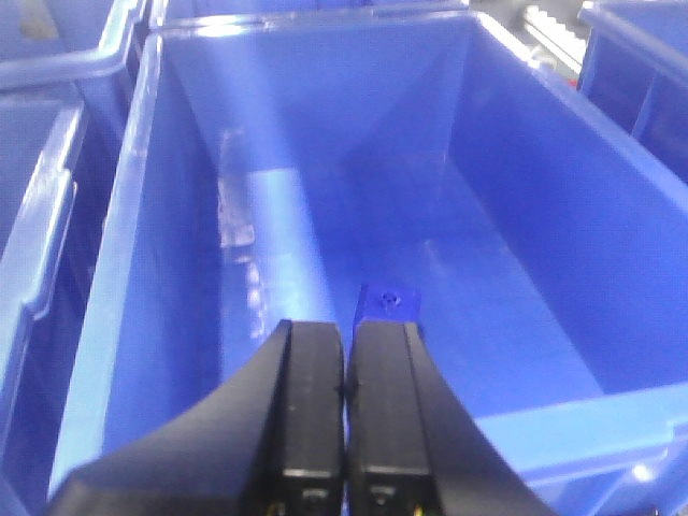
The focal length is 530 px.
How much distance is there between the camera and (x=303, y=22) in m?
0.559

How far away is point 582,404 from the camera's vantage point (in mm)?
224

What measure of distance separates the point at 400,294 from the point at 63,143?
268 mm

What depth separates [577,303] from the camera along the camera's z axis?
431 millimetres

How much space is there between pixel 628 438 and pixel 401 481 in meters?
0.187

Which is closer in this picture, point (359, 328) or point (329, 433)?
point (329, 433)

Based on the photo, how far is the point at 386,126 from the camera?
0.628 metres

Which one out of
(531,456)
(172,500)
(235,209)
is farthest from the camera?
(235,209)

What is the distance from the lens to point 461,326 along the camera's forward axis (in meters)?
0.460

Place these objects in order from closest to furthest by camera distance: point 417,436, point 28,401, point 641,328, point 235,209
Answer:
point 417,436 < point 28,401 < point 641,328 < point 235,209

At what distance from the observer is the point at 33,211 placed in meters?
0.327

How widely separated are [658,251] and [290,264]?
0.305 metres

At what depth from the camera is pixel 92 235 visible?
40.1 centimetres

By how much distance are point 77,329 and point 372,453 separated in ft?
1.024

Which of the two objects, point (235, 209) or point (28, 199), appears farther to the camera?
point (235, 209)

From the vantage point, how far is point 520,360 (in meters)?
0.432

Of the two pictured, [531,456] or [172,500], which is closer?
[172,500]

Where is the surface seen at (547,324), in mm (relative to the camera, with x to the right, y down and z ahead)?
(185, 77, 459)

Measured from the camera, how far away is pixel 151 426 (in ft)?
0.914

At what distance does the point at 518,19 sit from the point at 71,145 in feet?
2.900

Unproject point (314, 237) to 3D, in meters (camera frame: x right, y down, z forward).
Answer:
(-0.018, 0.003, 0.552)

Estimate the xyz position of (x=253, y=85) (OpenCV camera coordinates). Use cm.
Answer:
(-8.4, -16.0, 57.1)

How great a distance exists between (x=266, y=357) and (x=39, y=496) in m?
0.233
